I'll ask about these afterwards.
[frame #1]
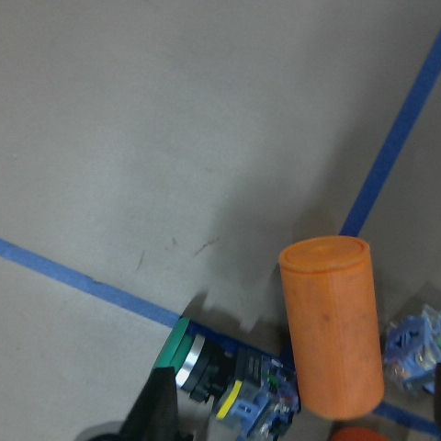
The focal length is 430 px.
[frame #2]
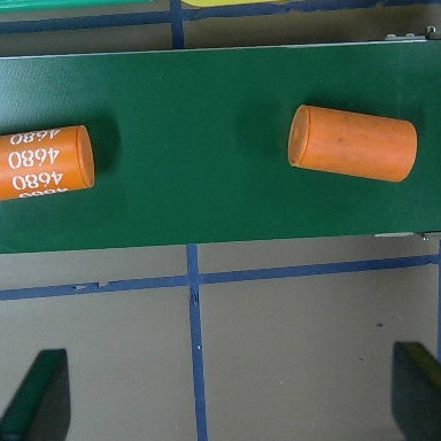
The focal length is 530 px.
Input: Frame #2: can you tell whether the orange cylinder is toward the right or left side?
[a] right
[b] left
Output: a
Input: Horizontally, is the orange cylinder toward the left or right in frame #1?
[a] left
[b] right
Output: b
